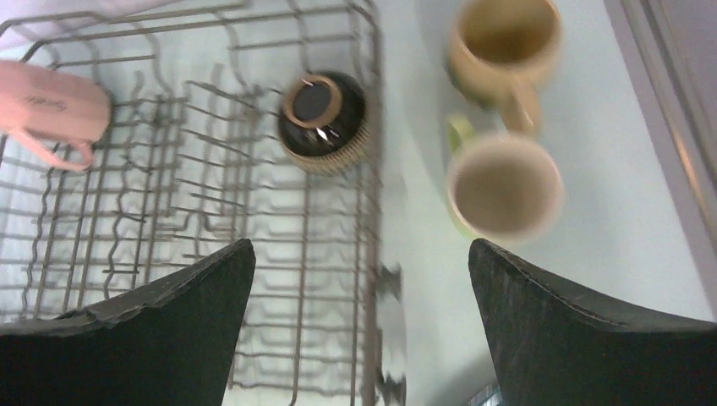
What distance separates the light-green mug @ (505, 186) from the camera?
29.8 cm
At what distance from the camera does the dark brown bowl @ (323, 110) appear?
34.0 cm
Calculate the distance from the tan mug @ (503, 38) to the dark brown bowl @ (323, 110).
17.9 cm
